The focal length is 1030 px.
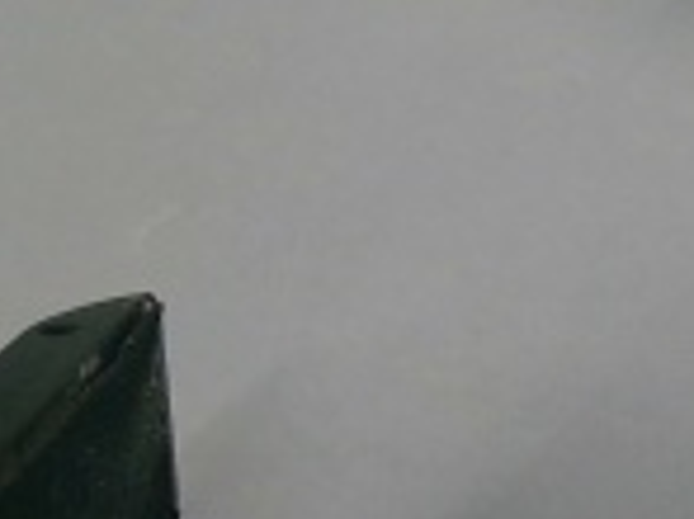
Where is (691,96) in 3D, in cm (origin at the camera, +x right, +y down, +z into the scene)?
(5.3, -2.5, 15.2)

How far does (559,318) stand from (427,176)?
3.3 cm

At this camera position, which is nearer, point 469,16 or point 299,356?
point 299,356

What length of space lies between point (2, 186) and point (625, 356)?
0.334ft

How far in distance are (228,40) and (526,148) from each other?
2.36 inches

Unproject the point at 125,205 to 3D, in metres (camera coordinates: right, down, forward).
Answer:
(-0.033, -0.008, 0.161)

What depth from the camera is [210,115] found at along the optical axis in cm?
17.0

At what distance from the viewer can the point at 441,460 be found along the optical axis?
0.121m

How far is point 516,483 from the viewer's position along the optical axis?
0.384ft

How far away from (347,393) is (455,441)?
0.052 feet

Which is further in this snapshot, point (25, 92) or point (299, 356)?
point (25, 92)

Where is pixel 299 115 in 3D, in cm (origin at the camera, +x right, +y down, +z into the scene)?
(-0.7, -2.3, 16.6)

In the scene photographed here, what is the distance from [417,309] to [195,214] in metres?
0.040

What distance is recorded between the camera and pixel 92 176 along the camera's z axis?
0.166 m

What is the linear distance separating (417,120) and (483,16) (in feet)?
0.087

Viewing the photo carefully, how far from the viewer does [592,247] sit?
0.450 feet

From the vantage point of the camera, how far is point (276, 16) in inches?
7.25

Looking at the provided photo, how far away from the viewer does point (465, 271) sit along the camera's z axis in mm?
139

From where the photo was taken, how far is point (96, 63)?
18.5 centimetres

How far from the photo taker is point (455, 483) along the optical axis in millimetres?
119
